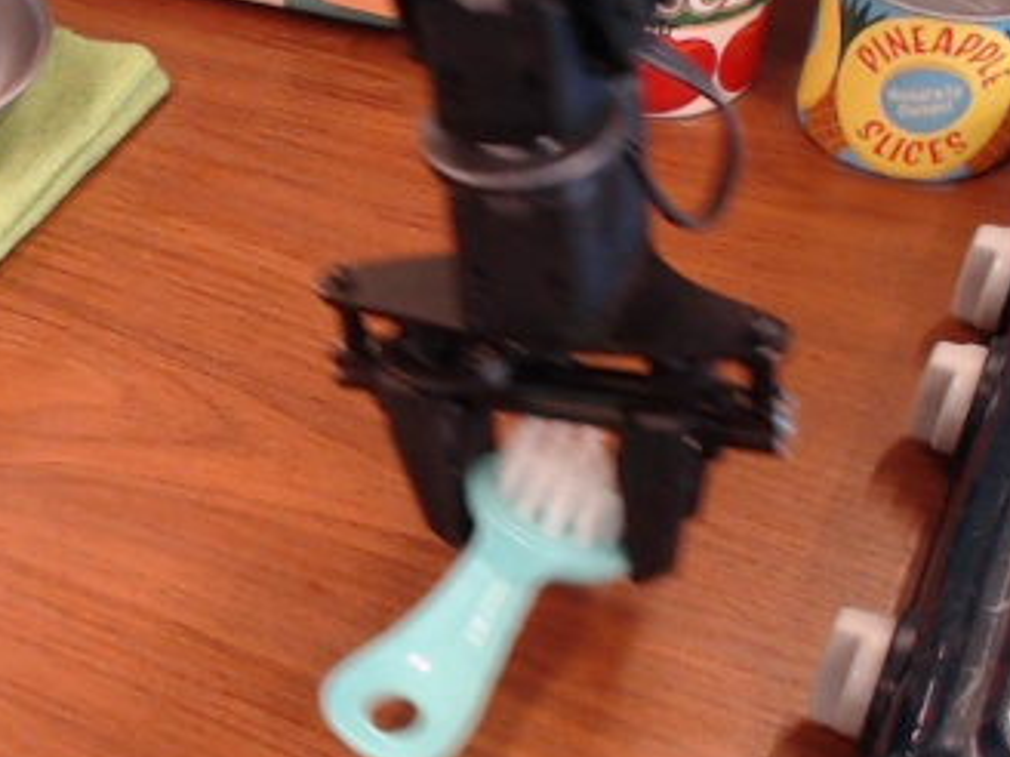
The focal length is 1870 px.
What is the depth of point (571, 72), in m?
0.344
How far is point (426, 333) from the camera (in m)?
0.413
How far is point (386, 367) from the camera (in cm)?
41.3
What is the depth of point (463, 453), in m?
0.427
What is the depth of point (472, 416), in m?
0.433
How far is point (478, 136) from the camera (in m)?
0.360
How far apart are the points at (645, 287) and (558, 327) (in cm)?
2.5
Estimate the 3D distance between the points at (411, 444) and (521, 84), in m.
0.100
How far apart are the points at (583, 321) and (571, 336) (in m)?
0.005
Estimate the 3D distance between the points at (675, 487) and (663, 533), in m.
0.015
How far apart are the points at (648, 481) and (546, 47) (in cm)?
10.2
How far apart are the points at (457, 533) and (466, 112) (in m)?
0.116
